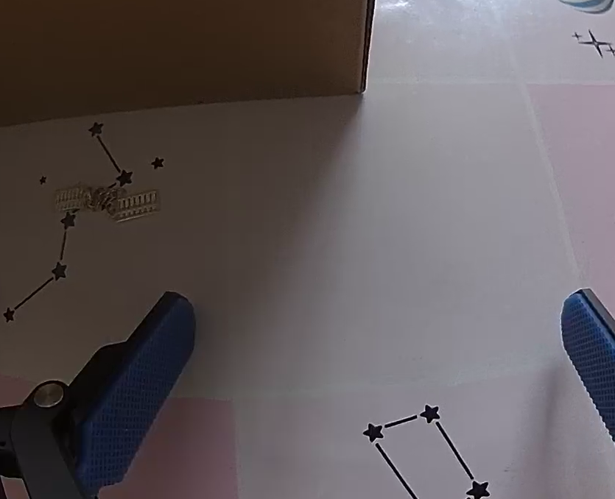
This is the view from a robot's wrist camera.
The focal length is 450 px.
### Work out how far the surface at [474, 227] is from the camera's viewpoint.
0.126 metres.

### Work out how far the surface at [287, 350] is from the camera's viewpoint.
0.119 metres.

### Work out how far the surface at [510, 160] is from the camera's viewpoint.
0.131 metres.

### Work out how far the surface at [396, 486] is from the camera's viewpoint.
0.105 metres.

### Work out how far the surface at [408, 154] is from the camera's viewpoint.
0.135 metres.

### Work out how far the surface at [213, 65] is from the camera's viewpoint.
0.125 metres.

